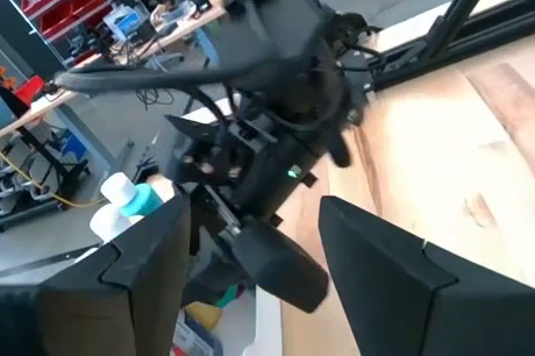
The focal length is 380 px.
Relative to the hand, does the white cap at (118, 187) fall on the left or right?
left
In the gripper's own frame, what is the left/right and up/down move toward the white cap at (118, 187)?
left by 4.4 in, then down by 4.0 in
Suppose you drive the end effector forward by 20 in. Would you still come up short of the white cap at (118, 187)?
nope
